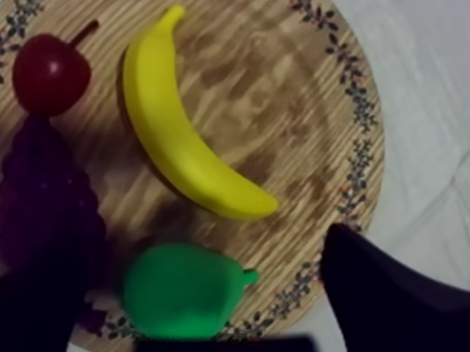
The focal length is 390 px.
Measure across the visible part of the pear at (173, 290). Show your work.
Physical size ≈ 7.0 cm
Opposite edges: (129, 269), (229, 317)
Size in pixels = √((229 - 129)² + (317 - 269)²) = 111 px
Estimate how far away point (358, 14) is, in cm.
30.0
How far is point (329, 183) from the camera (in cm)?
28.8
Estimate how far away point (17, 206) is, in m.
0.208
